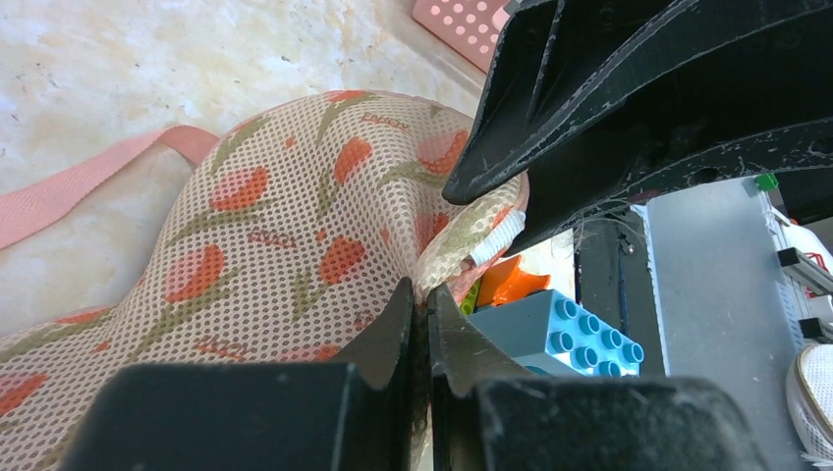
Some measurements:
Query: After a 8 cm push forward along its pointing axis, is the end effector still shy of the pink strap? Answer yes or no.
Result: no
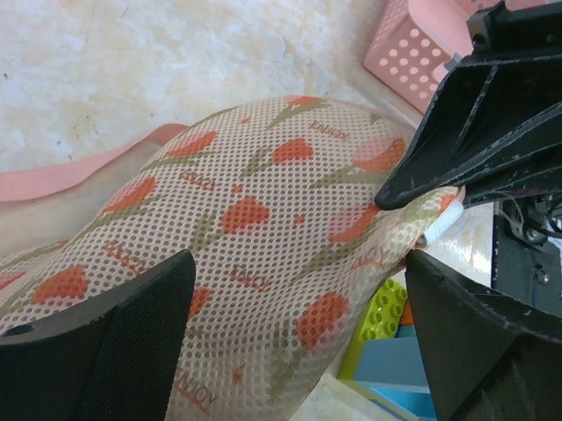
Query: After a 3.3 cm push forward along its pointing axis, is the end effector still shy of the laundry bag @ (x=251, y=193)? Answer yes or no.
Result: yes
